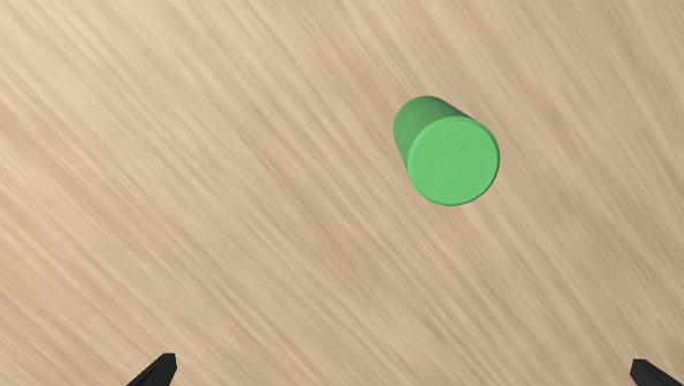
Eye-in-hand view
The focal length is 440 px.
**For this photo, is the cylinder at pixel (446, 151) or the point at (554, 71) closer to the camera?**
the cylinder at pixel (446, 151)

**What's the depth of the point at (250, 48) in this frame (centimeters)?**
18.9 cm

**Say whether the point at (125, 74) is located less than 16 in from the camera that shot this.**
yes

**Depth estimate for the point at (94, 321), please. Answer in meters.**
0.236 m

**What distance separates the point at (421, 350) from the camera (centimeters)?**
23.4 cm

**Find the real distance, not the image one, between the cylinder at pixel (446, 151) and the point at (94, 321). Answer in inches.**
8.2 in

